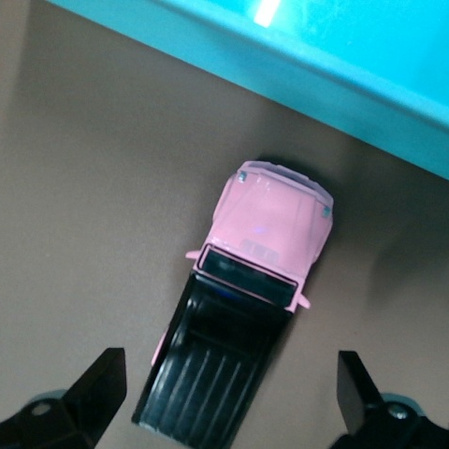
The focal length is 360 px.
wrist cam up-down from the tool axis to the toy near <242, 295> (centimeters; count up as positive) = +3
in-hand camera vertical offset from the gripper's centerline to the turquoise bin near <444, 83> (centimeters; use signs: + is up) = +12
the turquoise bin near <444, 83> L/R of the fingertips = right
